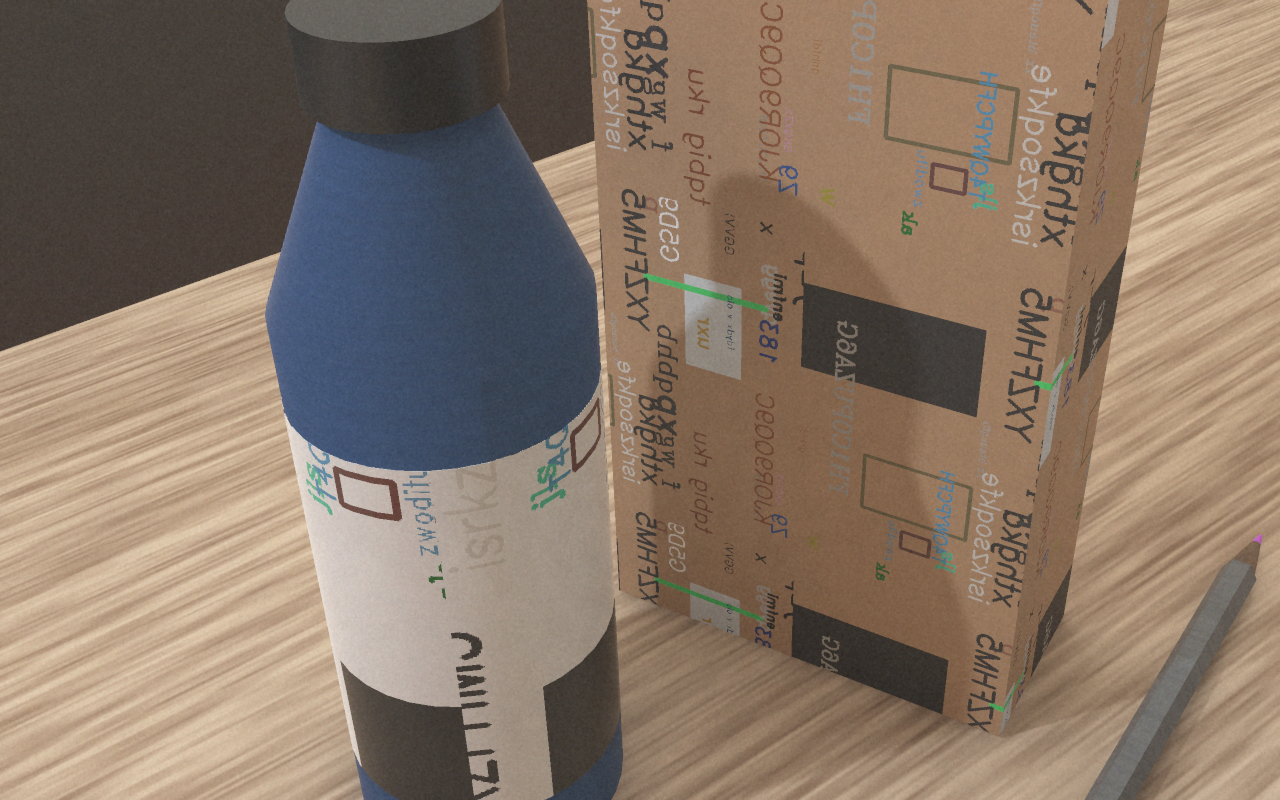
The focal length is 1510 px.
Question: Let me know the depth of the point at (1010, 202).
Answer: Roughly 23.7 cm.

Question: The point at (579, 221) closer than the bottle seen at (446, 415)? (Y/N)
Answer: N

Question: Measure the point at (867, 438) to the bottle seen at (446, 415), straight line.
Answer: Roughly 9.0 cm in a straight line.

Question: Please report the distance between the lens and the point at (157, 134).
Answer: 53.9 cm, roughly.

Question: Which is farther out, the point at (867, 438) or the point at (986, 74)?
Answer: The point at (867, 438) is further away.

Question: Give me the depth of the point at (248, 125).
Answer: 56.0 cm from the camera.

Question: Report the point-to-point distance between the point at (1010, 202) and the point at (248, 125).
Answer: About 38.8 cm apart.

